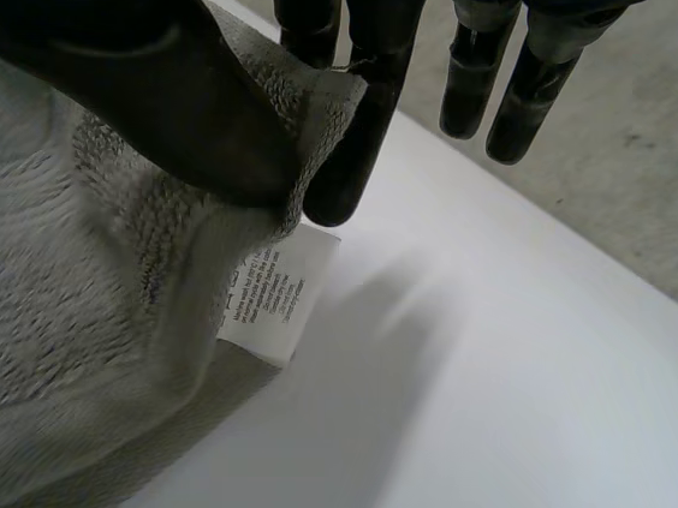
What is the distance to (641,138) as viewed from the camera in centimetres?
48.6

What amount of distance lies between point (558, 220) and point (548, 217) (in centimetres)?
2.1

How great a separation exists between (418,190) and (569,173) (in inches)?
9.19

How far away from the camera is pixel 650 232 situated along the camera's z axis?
1.654 feet

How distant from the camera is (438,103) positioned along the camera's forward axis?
1.860 feet

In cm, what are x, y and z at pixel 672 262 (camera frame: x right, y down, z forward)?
(34.7, 0.9, 50.3)

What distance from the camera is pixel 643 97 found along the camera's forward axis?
1.560ft

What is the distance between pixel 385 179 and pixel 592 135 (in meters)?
0.27

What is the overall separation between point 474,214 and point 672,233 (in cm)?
24.5

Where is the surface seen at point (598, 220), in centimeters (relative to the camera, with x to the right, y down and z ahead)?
(28.1, -3.7, 52.4)

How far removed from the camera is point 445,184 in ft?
1.43

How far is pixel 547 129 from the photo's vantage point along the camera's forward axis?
522 mm

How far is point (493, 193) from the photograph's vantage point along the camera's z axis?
490 mm

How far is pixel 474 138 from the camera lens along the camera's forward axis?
21.91 inches
